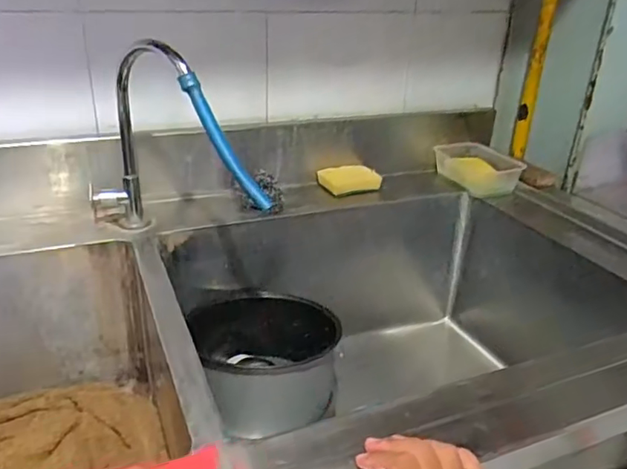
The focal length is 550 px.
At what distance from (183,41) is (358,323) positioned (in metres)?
0.74

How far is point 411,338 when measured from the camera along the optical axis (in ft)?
4.13

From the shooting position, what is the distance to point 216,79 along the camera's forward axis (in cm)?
102.0

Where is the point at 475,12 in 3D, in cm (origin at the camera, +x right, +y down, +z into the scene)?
(36.6, -50.2, 125.2)

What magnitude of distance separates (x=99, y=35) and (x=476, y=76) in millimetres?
830

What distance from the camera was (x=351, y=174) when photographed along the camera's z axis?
40.91 inches

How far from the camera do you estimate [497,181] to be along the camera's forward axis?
3.542ft

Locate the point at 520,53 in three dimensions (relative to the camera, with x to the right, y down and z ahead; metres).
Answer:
(0.428, -0.376, 1.143)

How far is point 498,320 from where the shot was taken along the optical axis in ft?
3.59

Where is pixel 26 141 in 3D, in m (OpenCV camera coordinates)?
(-0.469, -0.152, 0.902)

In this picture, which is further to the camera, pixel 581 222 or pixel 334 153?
pixel 334 153

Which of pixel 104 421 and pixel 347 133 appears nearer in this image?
pixel 104 421

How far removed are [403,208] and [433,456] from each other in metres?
0.79

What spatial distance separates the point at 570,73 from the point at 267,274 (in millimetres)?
689

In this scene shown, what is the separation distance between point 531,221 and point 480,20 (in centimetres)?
49.6

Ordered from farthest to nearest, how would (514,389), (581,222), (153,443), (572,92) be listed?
(572,92) → (581,222) → (153,443) → (514,389)

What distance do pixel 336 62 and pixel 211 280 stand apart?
47.5cm

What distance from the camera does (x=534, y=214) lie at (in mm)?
1040

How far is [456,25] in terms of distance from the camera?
1310 mm

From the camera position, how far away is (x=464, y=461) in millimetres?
442

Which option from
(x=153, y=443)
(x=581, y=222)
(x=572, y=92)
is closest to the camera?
(x=153, y=443)

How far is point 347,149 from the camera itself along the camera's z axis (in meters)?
1.10

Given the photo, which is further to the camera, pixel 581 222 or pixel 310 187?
pixel 310 187
